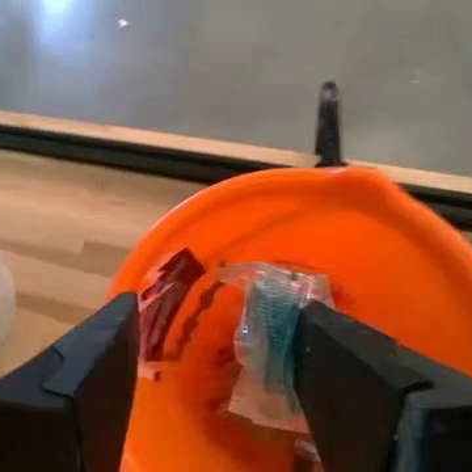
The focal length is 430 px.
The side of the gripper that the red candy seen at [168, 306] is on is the left.
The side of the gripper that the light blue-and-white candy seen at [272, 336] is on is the right.
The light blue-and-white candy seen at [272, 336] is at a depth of 111 mm.
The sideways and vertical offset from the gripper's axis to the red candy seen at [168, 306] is 14 mm to the left and 62 mm down.
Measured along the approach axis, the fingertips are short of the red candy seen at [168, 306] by 109 mm.
